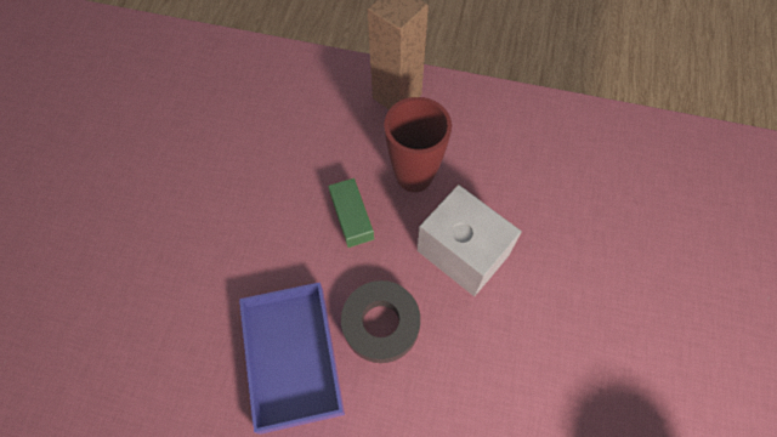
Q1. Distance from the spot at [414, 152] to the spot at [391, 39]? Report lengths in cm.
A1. 10.6

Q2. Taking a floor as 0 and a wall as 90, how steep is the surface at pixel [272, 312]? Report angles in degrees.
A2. 0

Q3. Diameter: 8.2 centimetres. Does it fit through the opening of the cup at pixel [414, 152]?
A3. no

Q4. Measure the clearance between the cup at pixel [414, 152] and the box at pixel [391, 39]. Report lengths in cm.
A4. 4.2

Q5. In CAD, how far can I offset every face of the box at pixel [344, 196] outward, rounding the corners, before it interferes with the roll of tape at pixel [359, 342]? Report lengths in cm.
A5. 4.4

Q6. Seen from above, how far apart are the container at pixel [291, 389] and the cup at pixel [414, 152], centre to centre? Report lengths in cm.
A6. 20.6

